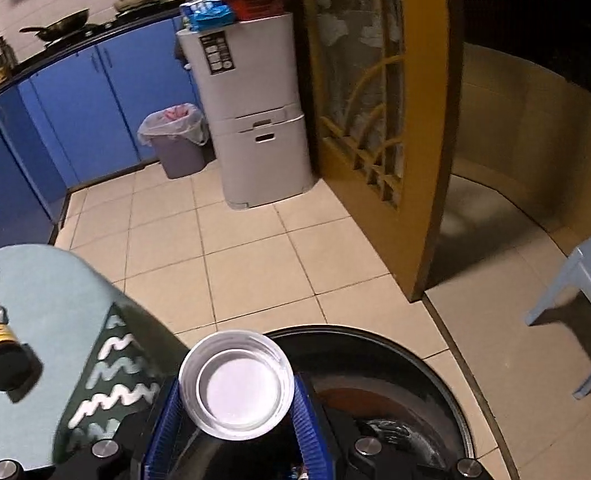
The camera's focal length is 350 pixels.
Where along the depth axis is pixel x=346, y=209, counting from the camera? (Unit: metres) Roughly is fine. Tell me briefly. Maybe 1.25 metres.
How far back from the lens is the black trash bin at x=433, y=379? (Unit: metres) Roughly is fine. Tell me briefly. Its depth is about 0.20 metres.
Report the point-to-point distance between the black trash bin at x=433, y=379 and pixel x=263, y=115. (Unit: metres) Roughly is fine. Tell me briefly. I'd say 1.07 metres.
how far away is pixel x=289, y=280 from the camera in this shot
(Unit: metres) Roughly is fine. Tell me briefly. That's 1.03 metres.
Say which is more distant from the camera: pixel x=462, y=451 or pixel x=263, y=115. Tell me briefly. I'd go with pixel x=263, y=115.
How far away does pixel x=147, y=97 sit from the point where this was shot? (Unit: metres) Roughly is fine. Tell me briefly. It's roughly 1.47 metres from the lens.
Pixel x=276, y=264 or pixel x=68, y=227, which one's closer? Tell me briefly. pixel x=276, y=264
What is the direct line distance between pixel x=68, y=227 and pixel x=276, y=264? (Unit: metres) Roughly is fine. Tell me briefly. About 1.06 metres apart.
